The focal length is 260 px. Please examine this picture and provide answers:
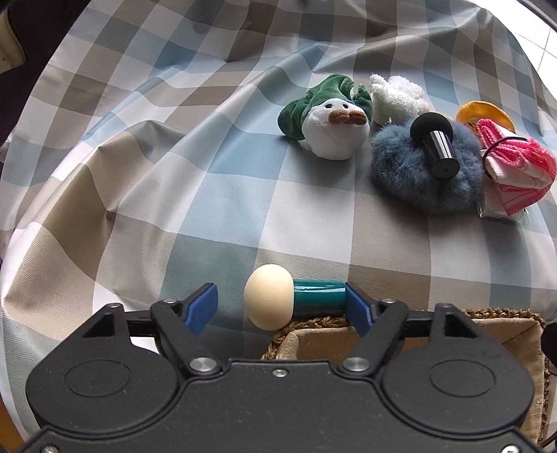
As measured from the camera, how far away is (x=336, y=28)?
374 mm

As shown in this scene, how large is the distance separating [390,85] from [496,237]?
0.192 m

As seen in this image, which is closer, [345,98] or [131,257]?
[131,257]

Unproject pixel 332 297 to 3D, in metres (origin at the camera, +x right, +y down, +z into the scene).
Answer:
(0.029, 0.039, 0.139)

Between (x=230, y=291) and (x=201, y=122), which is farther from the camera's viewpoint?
(x=201, y=122)

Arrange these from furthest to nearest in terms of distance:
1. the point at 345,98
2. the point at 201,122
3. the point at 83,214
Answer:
1. the point at 201,122
2. the point at 345,98
3. the point at 83,214

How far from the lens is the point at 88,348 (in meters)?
0.053

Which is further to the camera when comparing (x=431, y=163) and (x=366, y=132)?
(x=366, y=132)

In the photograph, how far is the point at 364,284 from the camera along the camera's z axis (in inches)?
6.34

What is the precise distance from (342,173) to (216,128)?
0.401 ft

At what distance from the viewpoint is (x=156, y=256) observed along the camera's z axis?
0.564ft

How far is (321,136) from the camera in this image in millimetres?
187

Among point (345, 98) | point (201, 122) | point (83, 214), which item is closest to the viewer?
point (83, 214)

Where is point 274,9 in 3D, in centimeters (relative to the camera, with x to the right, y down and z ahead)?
(-1.1, -39.9, 35.4)

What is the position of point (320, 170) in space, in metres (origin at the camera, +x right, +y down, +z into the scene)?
(0.033, -0.047, 0.212)

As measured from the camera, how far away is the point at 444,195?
16.4 cm

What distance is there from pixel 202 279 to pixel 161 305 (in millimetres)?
78

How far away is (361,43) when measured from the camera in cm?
36.8

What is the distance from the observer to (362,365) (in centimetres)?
5.7

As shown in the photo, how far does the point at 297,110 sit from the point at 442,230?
157mm

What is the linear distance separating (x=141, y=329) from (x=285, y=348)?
0.080 m

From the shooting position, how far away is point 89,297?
138mm

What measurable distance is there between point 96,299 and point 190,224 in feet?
0.299
